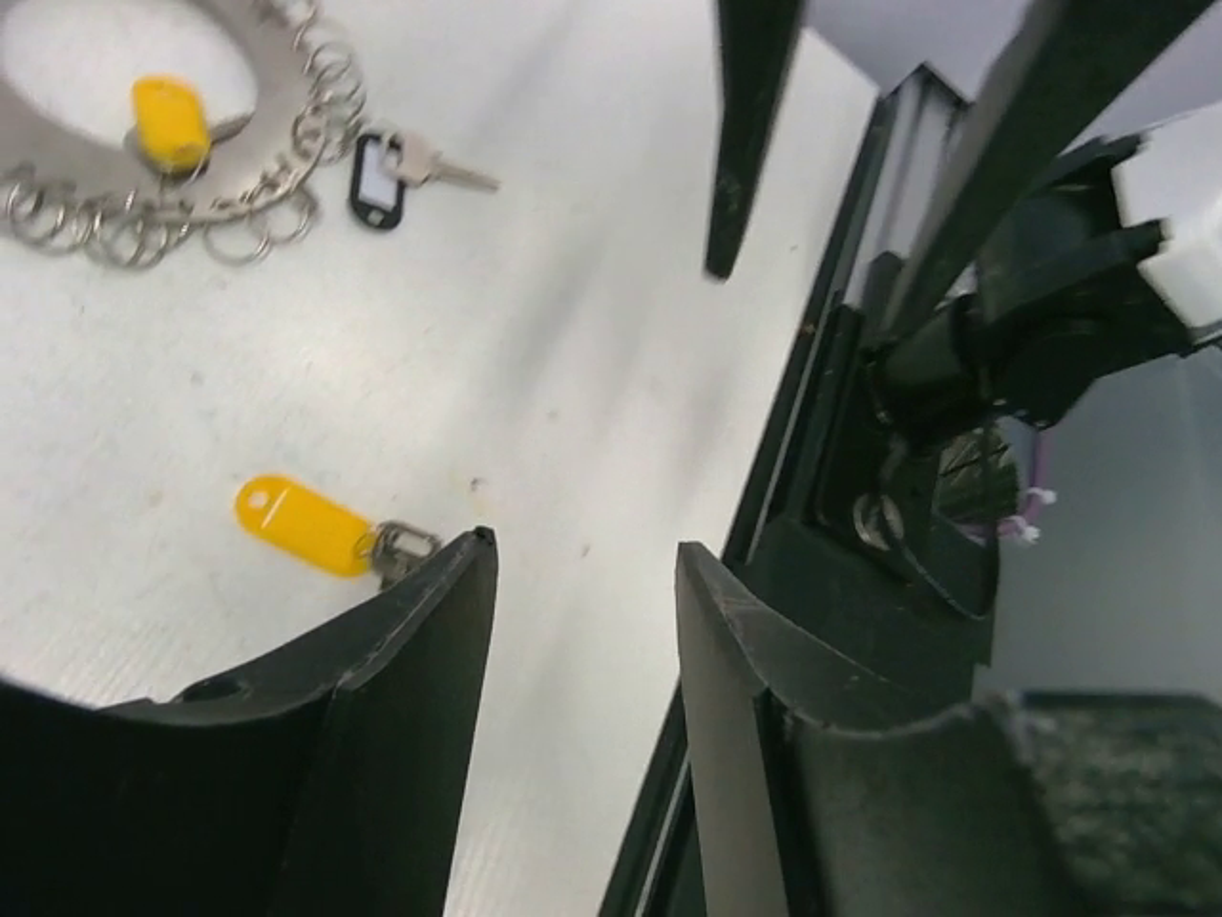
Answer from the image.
**Question:** I need the length of the yellow-tagged key near (281, 511).
[A] 4.6 centimetres
[B] 1.4 centimetres
[C] 2.6 centimetres
**Answer:** A

**Question:** Give me the direct distance from the yellow-tagged key near (281, 511) to the yellow key near (172, 125).
[A] 52.5 centimetres
[B] 14.6 centimetres
[C] 7.7 centimetres
[D] 27.7 centimetres
**Answer:** B

**Question:** open gripper how much for the yellow-tagged key near (281, 511)? (Unit: cm)
**Answer:** 2.0 centimetres

